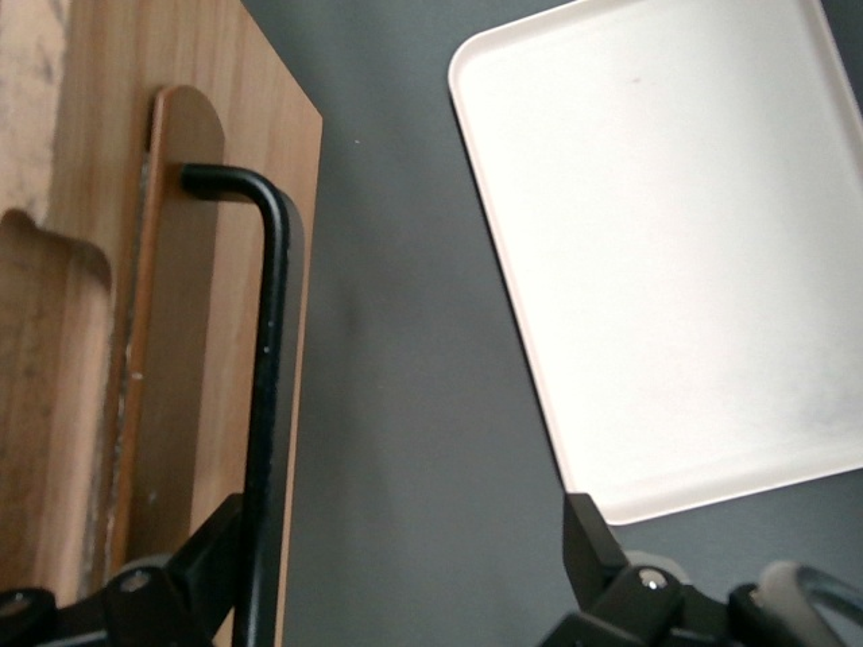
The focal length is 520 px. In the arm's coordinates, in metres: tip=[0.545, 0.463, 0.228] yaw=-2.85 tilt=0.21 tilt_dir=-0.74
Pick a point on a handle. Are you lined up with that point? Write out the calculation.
Handle: pixel (205, 181)
Spot straight below the gripper: (462, 411)
Gap right in the image ≈ -0.053 m
Gap up in the image ≈ 0.094 m
Image right, in the arm's axes = (cos(yaw), sin(yaw)) = (cos(-2.85), sin(-2.85)) = (-0.958, -0.287)
Image up, in the arm's axes = (-sin(yaw), cos(yaw)) = (0.287, -0.958)
Move = gap right × image right + gap up × image up = -0.053 × (-0.958, -0.287) + 0.094 × (0.287, -0.958) = (0.078, -0.075) m
Target = tip + move = (0.545, 0.463) + (0.078, -0.075) = (0.623, 0.388) m
Length of the move = √(0.078² + (-0.075)²) = 0.108 m
Lined up (within 0.02 m)? 0.108 ≥ 0.02, so no
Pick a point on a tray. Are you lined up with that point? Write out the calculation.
Tray: pixel (666, 147)
Spot straight below the gripper: (462, 411)
Gap right in the image ≈ 0.156 m
Gap up in the image ≈ 0.193 m
Image right, in the arm's axes = (cos(yaw), sin(yaw)) = (cos(-2.85), sin(-2.85)) = (-0.958, -0.287)
Image up, in the arm's axes = (-sin(yaw), cos(yaw)) = (0.287, -0.958)
Move = gap right × image right + gap up × image up = 0.156 × (-0.958, -0.287) + 0.193 × (0.287, -0.958) = (-0.094, -0.230) m
Target = tip + move = (0.545, 0.463) + (-0.094, -0.230) = (0.451, 0.233) m
Length of the move = √((-0.094)² + (-0.230)²) = 0.248 m
Lined up (within 0.02 m)? 0.248 ≥ 0.02, so no
